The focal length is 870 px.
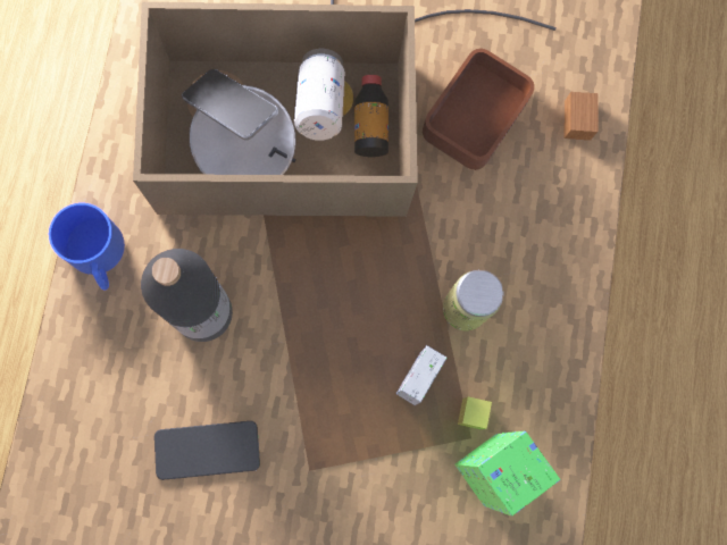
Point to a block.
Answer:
(581, 116)

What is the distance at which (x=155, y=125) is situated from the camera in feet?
4.142

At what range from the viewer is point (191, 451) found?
1255 millimetres

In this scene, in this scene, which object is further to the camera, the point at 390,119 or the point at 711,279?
the point at 711,279

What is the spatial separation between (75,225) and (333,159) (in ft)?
1.318

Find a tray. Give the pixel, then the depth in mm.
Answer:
(477, 108), 1384 mm

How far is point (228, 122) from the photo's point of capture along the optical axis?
4.051 feet

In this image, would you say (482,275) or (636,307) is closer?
(482,275)

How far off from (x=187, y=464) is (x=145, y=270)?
333 millimetres

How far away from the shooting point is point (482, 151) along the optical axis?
53.92 inches

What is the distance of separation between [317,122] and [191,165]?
0.790ft

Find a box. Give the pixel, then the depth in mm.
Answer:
(508, 472), 1079 mm

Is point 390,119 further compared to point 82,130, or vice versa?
point 82,130

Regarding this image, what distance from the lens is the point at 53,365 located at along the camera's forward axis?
1.279 meters

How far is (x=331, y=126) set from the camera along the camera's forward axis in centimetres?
122.5

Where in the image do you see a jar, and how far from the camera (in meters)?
(320,94), 1.217 meters

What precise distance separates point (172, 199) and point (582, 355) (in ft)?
2.126

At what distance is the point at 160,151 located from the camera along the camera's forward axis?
1306 mm

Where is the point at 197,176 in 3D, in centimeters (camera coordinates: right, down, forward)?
(-22.2, -12.8, 116.7)

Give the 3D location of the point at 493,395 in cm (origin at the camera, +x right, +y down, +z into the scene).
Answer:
(19.3, 18.3, 129.7)

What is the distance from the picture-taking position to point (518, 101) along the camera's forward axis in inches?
54.68
